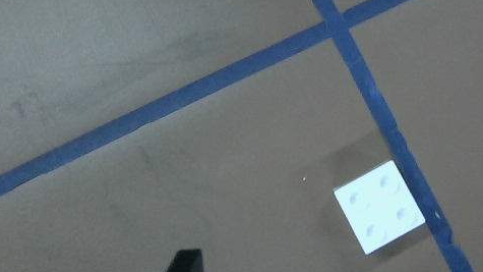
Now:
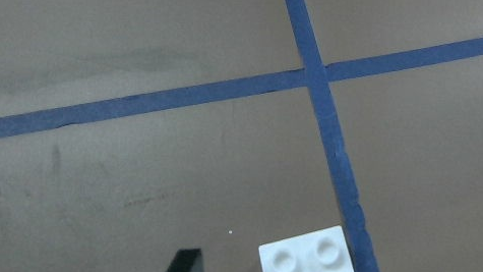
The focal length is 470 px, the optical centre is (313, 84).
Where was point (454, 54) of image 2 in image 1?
out of view
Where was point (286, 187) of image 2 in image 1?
[337, 132]
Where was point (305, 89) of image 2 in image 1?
[330, 40]
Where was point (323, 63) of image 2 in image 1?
[340, 11]
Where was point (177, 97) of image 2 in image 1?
[223, 77]
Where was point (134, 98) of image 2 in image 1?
[187, 88]
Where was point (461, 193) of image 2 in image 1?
[480, 100]
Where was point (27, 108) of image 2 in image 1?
[102, 120]
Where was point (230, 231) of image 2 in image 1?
[304, 178]
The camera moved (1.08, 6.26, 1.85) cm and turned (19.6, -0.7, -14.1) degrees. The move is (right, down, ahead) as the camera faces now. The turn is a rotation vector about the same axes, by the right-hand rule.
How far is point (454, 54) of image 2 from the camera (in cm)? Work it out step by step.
Match in image 1: out of view, so can't triangulate
Depth by eye ~ 23.8 cm
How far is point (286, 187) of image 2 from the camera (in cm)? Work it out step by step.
Match in image 1: (337, 132)
Lens distortion: small
With the camera's turn undone = (337, 132) rotated by (-19.6, 0.7, 14.1) degrees = (311, 312)
Parallax in y = 312 - 187 = 125 px
Pixels from centre = 312 - 84 = 228 px
Depth = (focal length * move down - pixels from centre * move ahead) / parallax = (470 * 6.26 - 228 * 1.85) / 125 = (2942.2 - 421.8) / 125 = 2520.4 / 125 = 20.2 cm
